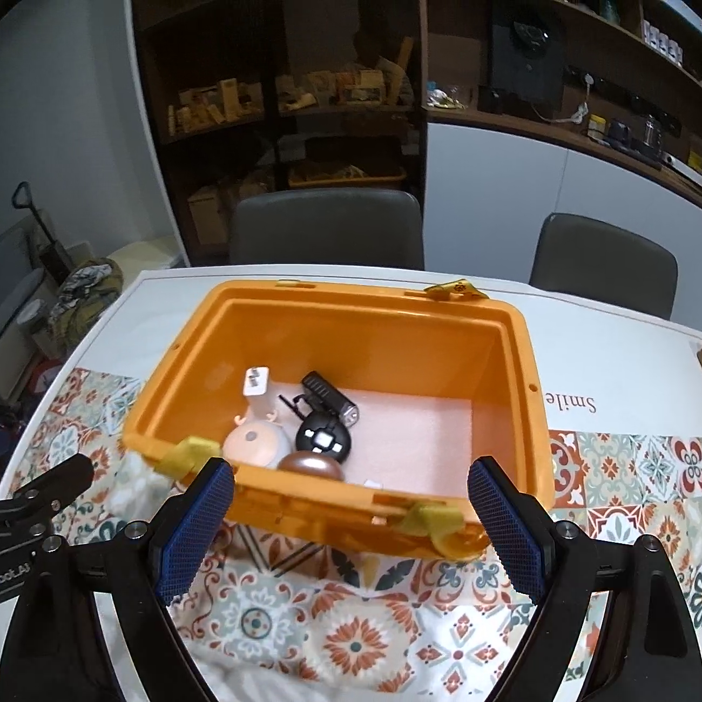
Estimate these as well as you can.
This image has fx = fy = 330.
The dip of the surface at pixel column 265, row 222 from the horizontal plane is 65°.
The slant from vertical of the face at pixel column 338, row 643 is 90°.
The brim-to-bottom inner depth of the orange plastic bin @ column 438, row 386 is 14.1 centimetres.
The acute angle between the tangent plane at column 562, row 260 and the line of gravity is 23°.
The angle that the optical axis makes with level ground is 47°.
